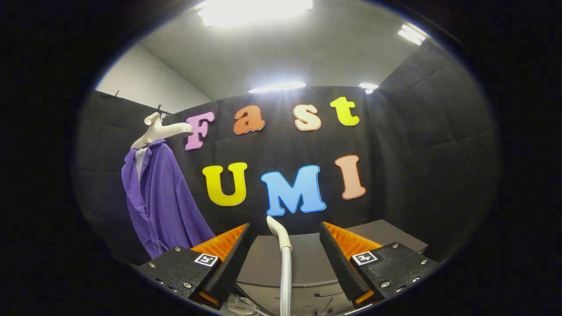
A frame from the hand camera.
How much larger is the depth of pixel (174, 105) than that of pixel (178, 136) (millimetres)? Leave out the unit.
1281
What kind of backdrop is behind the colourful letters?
The letters are displayed against a black, fabric-like backdrop.
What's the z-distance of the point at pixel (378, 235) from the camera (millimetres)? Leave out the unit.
354
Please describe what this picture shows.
A wide-angle view from a gripper with orange and black fingers shows colourful letters spelling "Fast UMI" on a black backdrop, with a purple garment on a hanger to the left and a white, tube-like object in the centre foreground.
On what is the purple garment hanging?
On a pale hanger.
